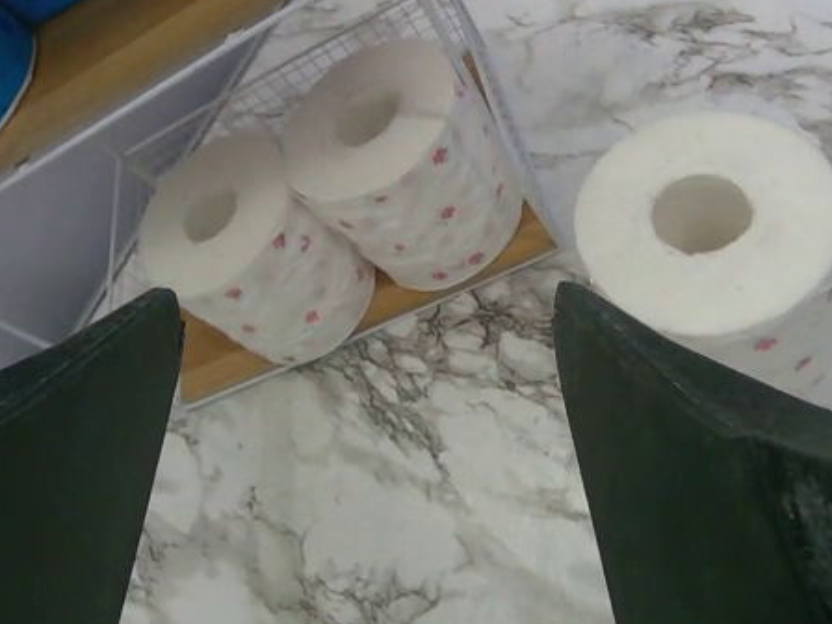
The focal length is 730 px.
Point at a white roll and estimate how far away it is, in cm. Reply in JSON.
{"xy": [249, 260], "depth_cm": 39.9}
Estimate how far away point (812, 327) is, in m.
0.292
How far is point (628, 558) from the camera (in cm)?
10.2
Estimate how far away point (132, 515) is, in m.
0.118
